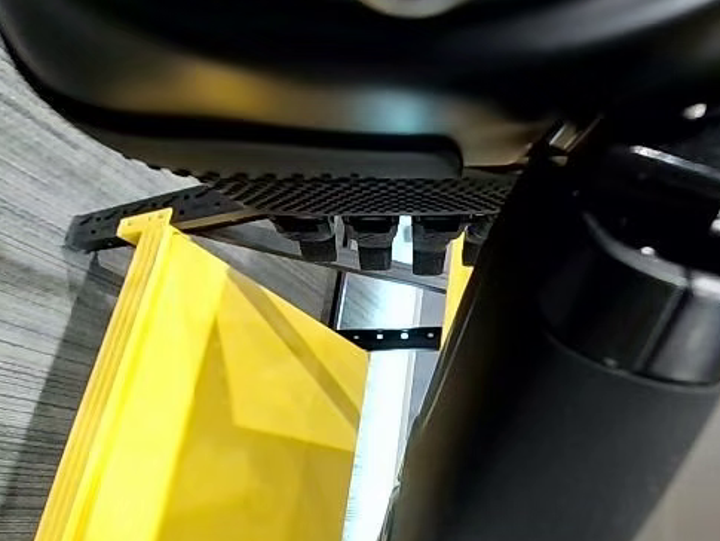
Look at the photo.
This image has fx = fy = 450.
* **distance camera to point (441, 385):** 6.6 centimeters
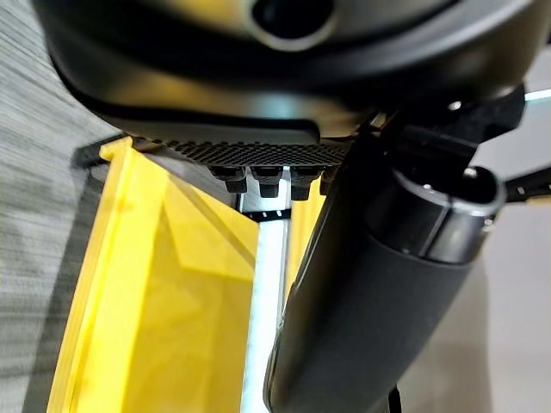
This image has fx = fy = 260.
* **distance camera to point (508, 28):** 3.6 centimeters
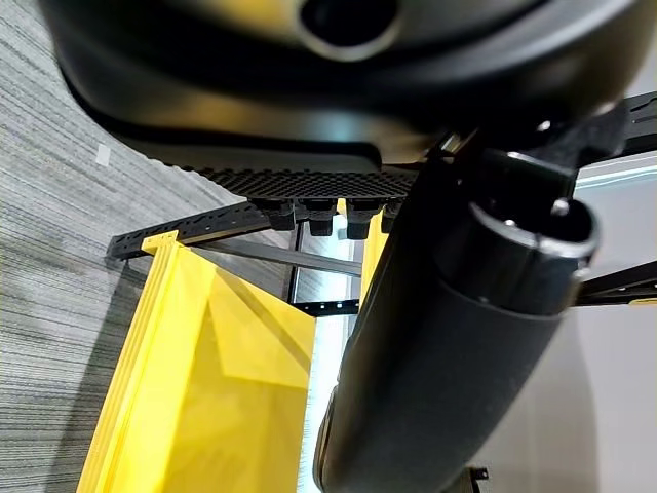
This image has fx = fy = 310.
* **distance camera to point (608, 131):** 4.8 centimeters
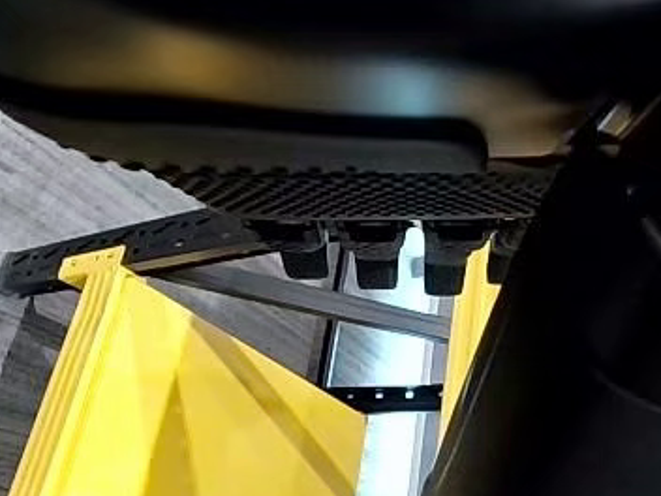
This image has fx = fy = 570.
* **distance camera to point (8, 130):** 66.2 centimeters
